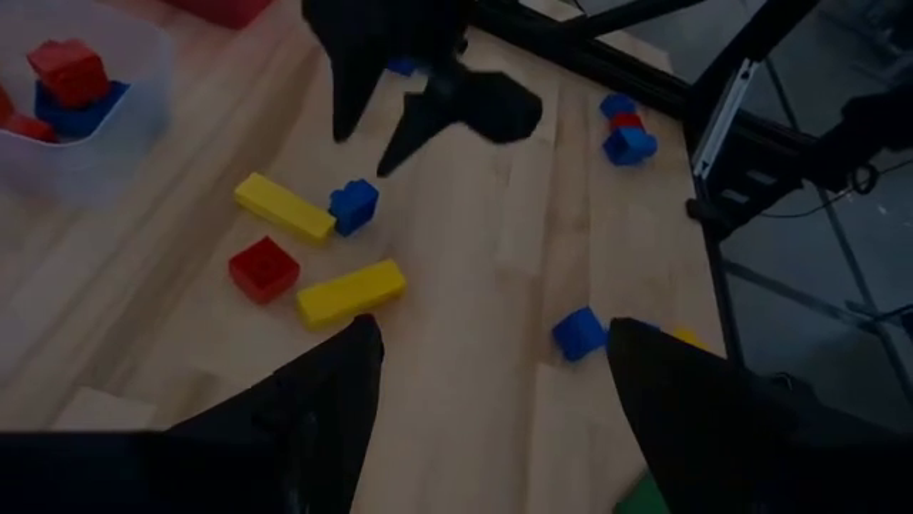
If the image were flipped so that up becomes down, which side of the small blue cube located at <74, 122> would the yellow block located at <261, 194> be on, right or left? Answer in JSON. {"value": "right"}
From the camera's view, to sweep the yellow block located at <261, 194> away from the gripper, do you sweep to the right? Answer in JSON. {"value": "no"}
If columns are counted from the image's right edge, is the red block located at <264, 270>'s column number minus the small blue cube located at <74, 122>'s negative or positive? Answer in JSON. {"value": "negative"}
If the gripper needs to reach the red block located at <264, 270>, does it go left or right from the camera's viewpoint? Answer in JSON. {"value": "left"}
